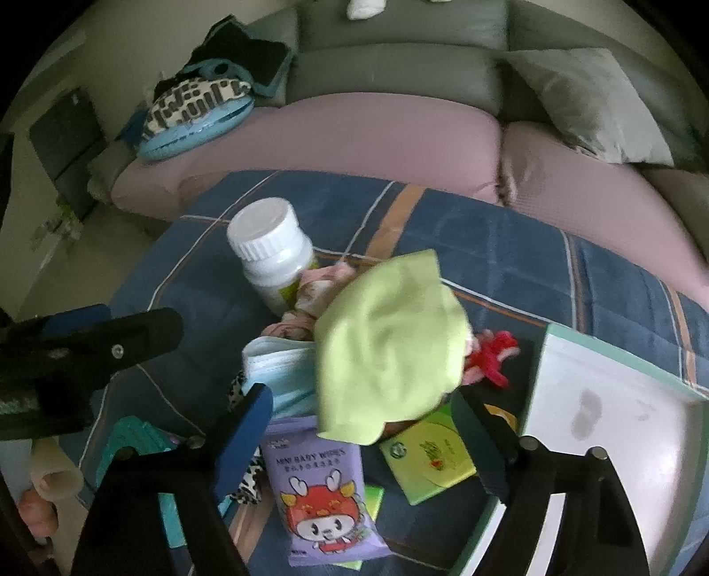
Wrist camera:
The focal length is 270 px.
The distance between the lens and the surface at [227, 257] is 278 millimeters.
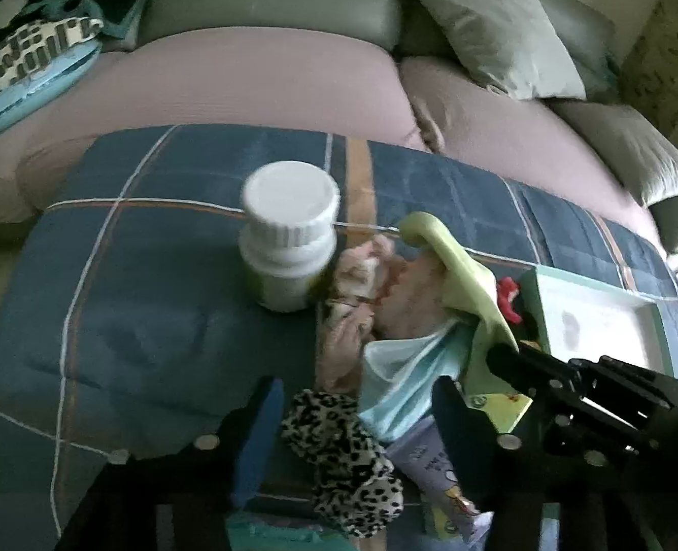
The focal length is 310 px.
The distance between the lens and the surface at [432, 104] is 491 millimeters.
